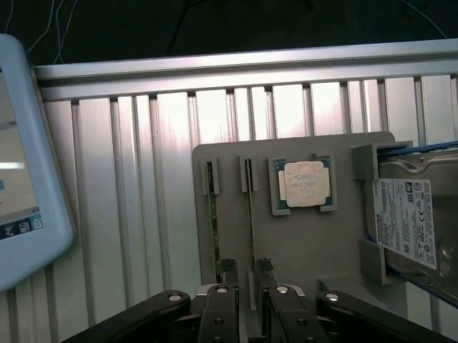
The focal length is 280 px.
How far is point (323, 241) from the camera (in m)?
0.283
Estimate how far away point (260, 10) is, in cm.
112.2
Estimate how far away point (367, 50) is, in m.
0.295
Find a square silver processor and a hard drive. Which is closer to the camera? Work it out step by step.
Square silver processor: at (305, 184), depth ≈ 27.0 cm
Hard drive: at (411, 221), depth ≈ 21.0 cm
Comparison: 21.0 < 27.0
Closer to the camera: hard drive
